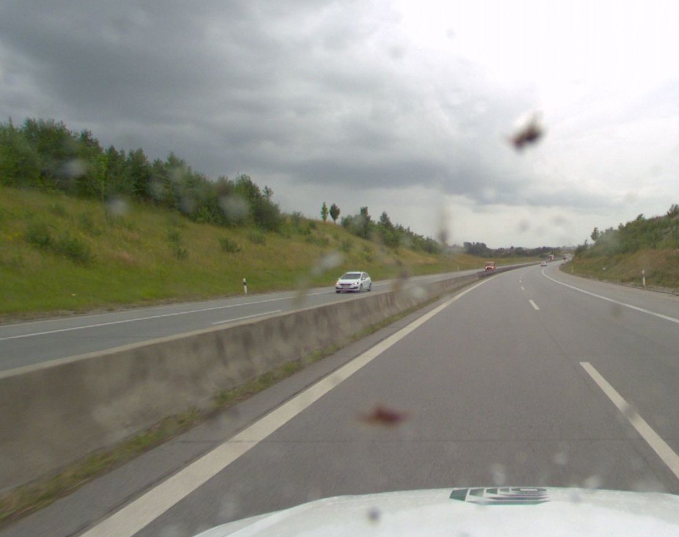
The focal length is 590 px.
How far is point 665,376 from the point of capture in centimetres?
727

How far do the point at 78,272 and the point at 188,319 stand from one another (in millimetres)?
13302

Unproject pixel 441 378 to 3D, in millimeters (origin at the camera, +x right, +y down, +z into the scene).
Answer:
(1439, 1487, 8026)

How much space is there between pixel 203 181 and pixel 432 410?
76.7 metres

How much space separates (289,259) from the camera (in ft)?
211

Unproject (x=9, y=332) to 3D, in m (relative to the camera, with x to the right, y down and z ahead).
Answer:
(-9.23, 1.85, 20.62)

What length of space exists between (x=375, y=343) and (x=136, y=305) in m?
22.3

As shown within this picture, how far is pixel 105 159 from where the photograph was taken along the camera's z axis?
5114 cm

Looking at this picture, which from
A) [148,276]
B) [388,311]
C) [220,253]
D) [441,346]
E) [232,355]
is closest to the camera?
[232,355]

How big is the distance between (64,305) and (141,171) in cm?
3689

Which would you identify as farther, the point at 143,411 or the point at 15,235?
the point at 15,235

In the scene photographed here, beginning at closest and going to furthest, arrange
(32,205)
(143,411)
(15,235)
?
(143,411) → (15,235) → (32,205)

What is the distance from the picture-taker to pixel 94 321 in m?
24.1

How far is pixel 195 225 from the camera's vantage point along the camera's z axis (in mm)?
62450

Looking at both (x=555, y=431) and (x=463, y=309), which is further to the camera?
(x=463, y=309)

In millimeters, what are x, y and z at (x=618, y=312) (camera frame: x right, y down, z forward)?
(9018, 1417, 17585)

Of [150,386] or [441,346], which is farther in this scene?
[441,346]

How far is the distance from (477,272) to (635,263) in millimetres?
17755

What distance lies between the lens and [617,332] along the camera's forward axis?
1241 centimetres

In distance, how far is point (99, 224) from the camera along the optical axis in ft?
141

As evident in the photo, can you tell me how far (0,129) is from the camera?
51.9 metres

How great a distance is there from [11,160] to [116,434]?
47284mm

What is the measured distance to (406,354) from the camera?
10.6 meters
